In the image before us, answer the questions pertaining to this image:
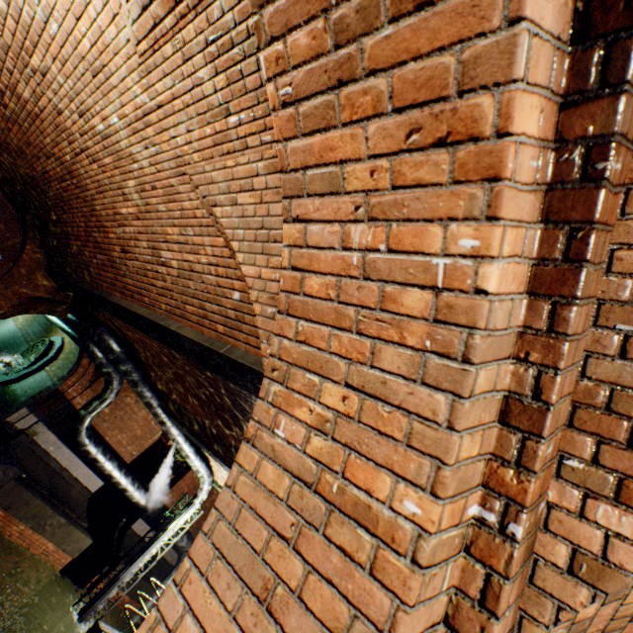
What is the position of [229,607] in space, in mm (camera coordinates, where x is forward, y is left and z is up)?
(930, 254, -856)

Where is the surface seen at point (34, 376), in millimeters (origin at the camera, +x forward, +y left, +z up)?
(15445, 13780, -2920)

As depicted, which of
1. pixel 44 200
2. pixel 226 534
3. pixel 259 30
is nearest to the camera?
pixel 259 30

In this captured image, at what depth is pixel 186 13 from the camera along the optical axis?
1.95 meters

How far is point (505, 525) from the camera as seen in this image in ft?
2.91

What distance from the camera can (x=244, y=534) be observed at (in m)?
1.02

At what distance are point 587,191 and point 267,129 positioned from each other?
1.85m

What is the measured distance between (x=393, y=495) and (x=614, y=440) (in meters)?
0.84

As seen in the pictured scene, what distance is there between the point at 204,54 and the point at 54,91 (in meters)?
3.04

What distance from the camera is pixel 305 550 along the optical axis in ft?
2.95

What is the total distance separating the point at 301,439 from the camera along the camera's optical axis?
1030 mm

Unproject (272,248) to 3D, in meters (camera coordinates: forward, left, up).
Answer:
(2.34, 0.33, 0.50)

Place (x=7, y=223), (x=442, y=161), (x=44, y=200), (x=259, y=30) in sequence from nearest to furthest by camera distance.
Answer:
(x=442, y=161) → (x=259, y=30) → (x=44, y=200) → (x=7, y=223)

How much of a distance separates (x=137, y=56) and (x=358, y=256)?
9.26 feet

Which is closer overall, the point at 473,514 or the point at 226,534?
the point at 473,514

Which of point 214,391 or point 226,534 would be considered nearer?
point 226,534

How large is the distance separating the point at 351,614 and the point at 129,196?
4677 millimetres

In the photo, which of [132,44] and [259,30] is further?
[132,44]

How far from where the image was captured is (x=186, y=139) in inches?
105

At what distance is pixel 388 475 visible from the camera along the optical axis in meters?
0.84

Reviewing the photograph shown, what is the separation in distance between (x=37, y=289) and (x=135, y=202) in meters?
10.3

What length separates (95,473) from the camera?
557 inches

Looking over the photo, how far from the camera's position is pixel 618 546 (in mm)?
1009
